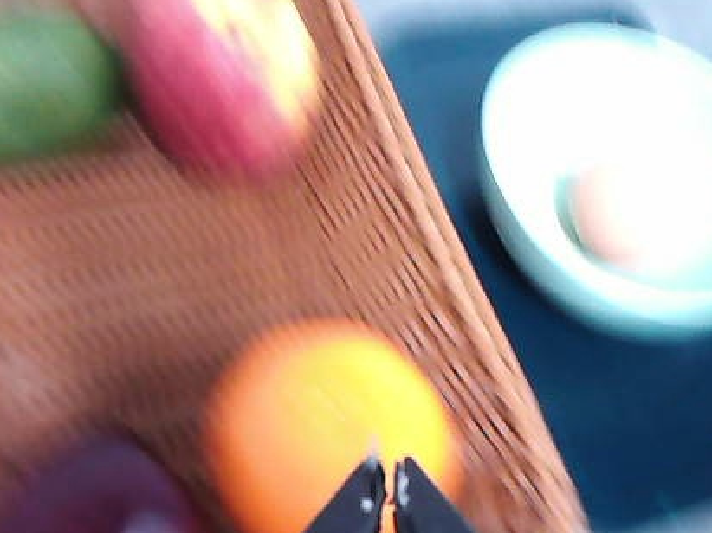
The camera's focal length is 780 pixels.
nearer item, the green fruit at 6,78 vs the spot at pixel 317,165: The green fruit at 6,78.
camera-to-red-yellow apple at 226,63 distance: 11.4 inches.
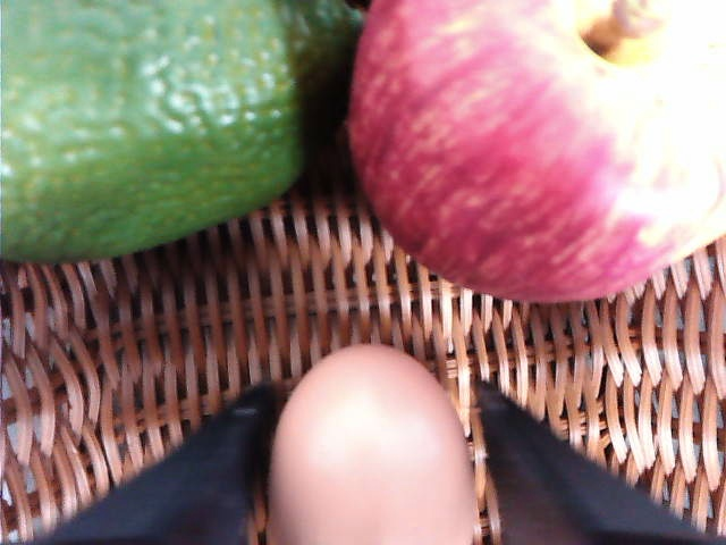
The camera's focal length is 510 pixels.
nearer item, the pale egg at 372,454 vs the red apple at 532,148: The red apple.
camera-to-basket at 226,329 distance: 5.1 inches.
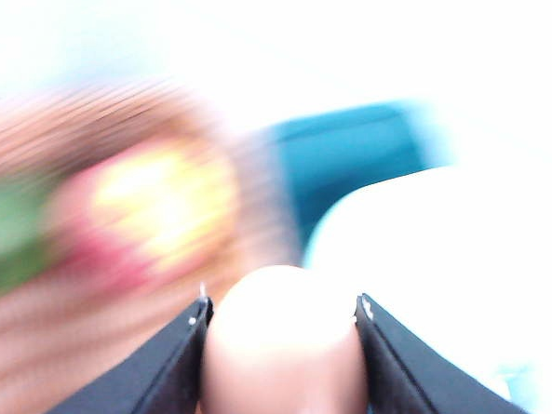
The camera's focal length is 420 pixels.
nearer item, the spot at pixel 10,55 vs the egg at 284,352: The egg at 284,352.
camera-to-spot at pixel 183,187 distance: 8.8 inches.
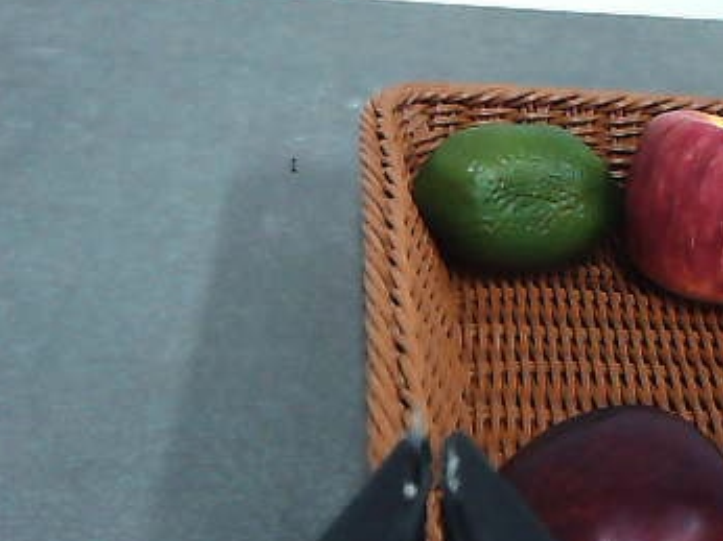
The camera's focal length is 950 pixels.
nearer item, the red apple at 721,207 vs the dark red fruit at 648,521: The dark red fruit.
camera-to-spot at pixel 138,130 distance: 19.8 inches.
